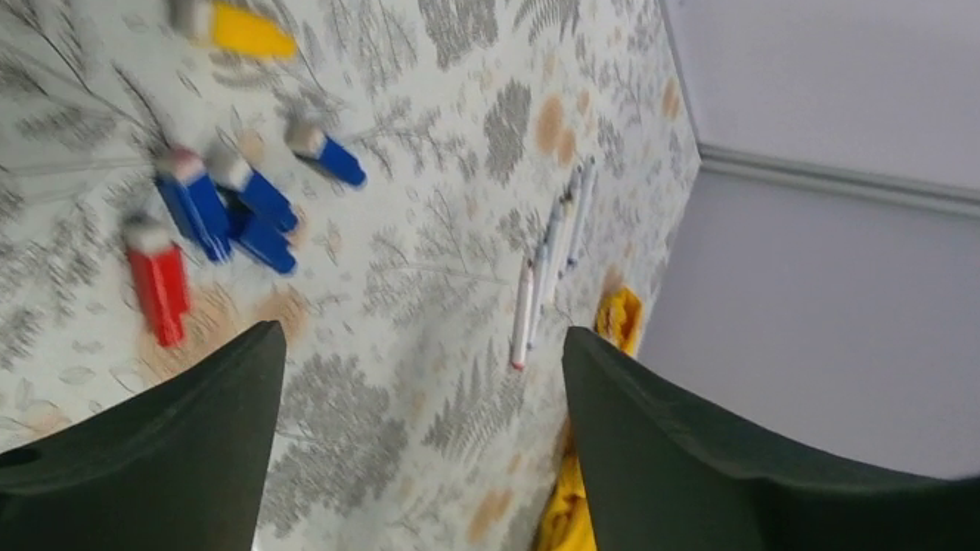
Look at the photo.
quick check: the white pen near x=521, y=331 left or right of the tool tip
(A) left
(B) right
(B) right
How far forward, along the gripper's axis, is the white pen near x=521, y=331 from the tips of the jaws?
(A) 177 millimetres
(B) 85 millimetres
(A) 177 millimetres
